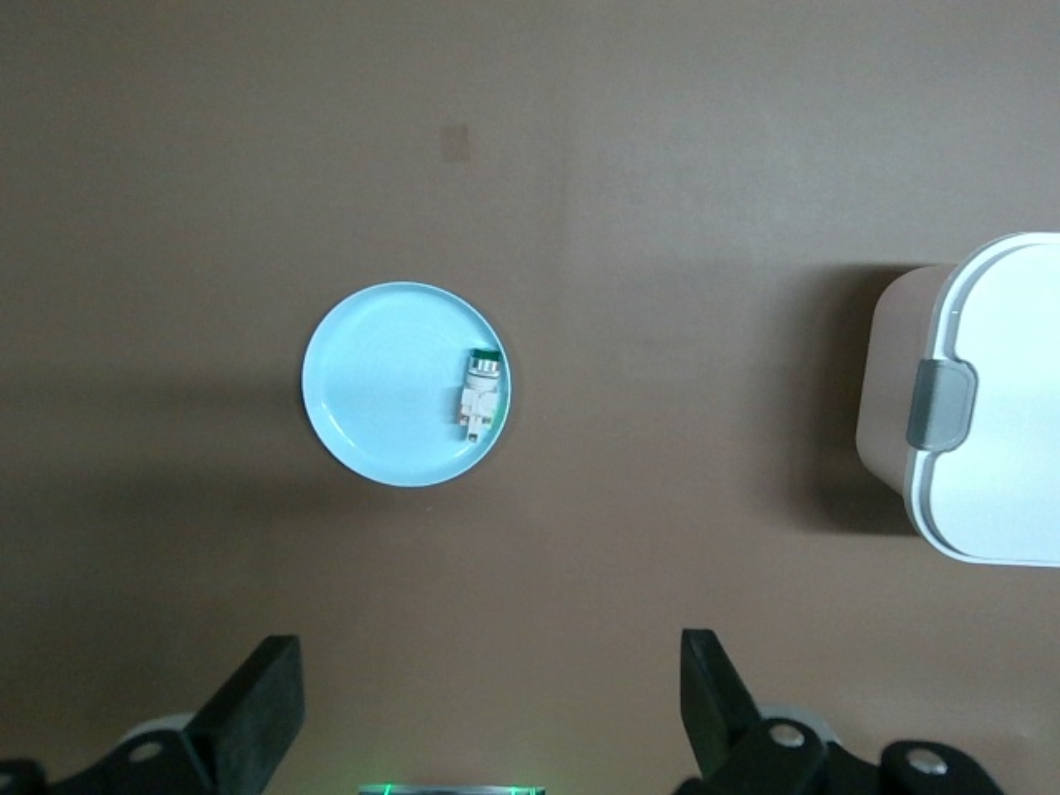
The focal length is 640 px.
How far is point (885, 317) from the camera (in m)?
0.54
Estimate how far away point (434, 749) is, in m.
0.66
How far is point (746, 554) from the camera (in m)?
0.63
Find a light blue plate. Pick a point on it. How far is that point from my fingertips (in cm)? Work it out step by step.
Where the fingertips would meet: pixel (494, 647), depth ≈ 16.4 cm
Light blue plate: pixel (385, 368), depth ≈ 58.2 cm
Ahead = object depth - fingertip depth = 58.2 - 16.4 = 41.8 cm
Right of the fingertips ≈ -12.6 cm
Down from the fingertips ≈ -9.5 cm
Straight-line distance = √(ahead² + right² + down²) = √(41.8² + (-12.6)² + (-9.5)²) = 44.7 cm
